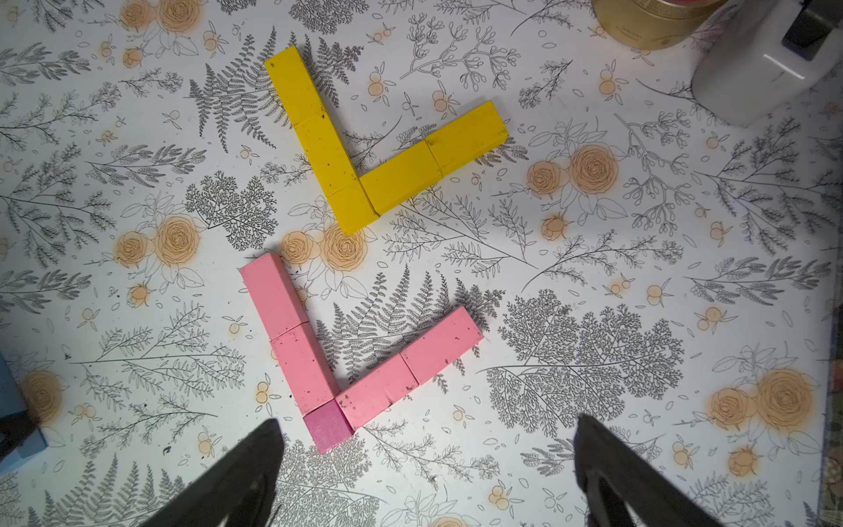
How much jaw opening does the small magenta cube located at x=329, y=429 require? Reply in plain English.
Answer:
The physical width of the small magenta cube located at x=329, y=429 comes out to 3.0 cm.
What is the length of the light pink brick located at x=270, y=288 at its widest or tallest, whichever is longer? Reply in plain English.
Answer:
The true length of the light pink brick located at x=270, y=288, not its pixel size, is 6.0 cm.
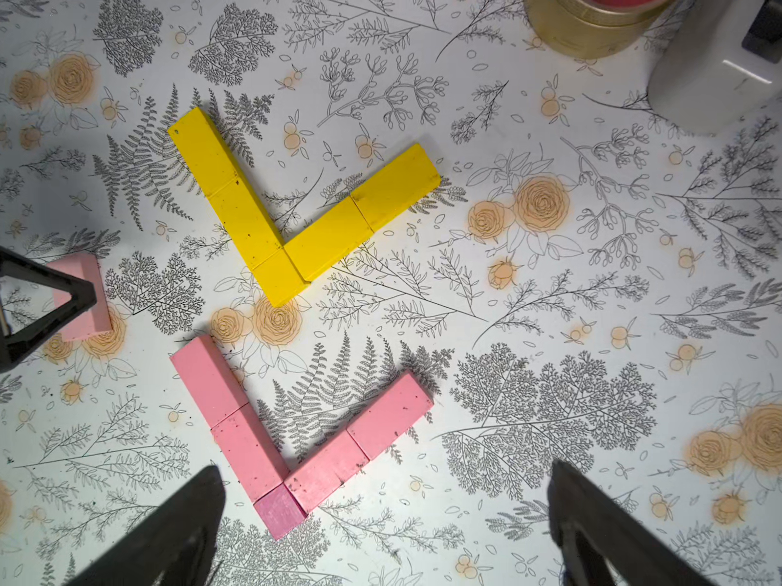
How much jaw opening does the pink brick located at x=405, y=401 require? Reply in plain English.
Answer:
The physical width of the pink brick located at x=405, y=401 comes out to 3.0 cm.
What is the length of the light pink block located at x=210, y=381 at its widest or tallest, whichever is longer? Reply in plain English.
Answer:
The true length of the light pink block located at x=210, y=381, not its pixel size, is 6.1 cm.
